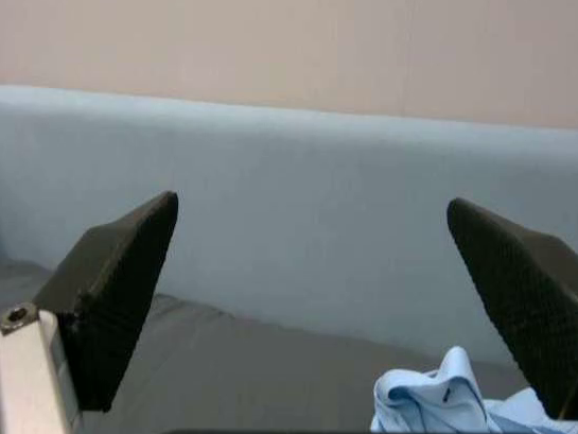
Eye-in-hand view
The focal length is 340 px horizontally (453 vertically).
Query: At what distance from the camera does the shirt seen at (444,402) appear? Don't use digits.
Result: forty-four centimetres
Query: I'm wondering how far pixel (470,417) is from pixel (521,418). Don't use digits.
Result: six centimetres
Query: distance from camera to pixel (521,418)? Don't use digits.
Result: forty-three centimetres
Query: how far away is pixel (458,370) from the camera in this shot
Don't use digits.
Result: forty-two centimetres
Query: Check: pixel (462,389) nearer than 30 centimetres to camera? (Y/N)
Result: N
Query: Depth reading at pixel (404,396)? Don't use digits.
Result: forty-seven centimetres
